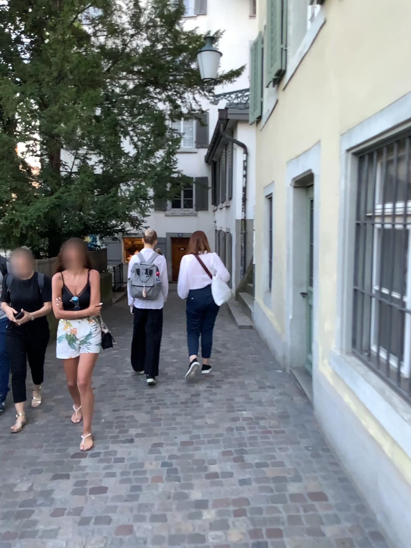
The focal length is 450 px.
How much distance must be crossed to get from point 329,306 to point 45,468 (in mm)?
2269

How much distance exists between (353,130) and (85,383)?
2649mm

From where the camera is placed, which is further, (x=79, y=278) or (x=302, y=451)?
(x=79, y=278)

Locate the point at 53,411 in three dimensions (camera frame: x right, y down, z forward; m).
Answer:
(-1.41, 1.33, 4.22)

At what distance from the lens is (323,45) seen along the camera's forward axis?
3404 millimetres

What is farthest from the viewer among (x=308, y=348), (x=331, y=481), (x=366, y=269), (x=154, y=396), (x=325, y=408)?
(x=308, y=348)

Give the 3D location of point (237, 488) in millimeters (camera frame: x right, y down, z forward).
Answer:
(200, 1336, 2752)

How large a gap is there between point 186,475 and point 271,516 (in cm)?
69

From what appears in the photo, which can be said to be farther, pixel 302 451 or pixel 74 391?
pixel 74 391

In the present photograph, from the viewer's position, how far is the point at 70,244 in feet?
11.9

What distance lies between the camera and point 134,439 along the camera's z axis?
354 cm

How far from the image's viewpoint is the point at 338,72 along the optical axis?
3041mm

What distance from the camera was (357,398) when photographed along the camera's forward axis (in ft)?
9.00

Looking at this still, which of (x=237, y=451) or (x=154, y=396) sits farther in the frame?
(x=154, y=396)

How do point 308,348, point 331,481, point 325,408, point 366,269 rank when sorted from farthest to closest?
1. point 308,348
2. point 325,408
3. point 366,269
4. point 331,481

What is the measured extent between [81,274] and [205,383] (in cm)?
203

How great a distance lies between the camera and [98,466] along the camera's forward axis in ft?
10.2

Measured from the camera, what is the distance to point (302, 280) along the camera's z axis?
494cm

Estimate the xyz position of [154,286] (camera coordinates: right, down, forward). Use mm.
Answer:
(-548, 205, 4922)

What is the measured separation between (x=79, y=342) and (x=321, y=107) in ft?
8.57

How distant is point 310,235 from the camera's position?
4723mm

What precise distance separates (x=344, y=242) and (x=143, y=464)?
2.06 meters

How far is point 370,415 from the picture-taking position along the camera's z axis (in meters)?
2.50
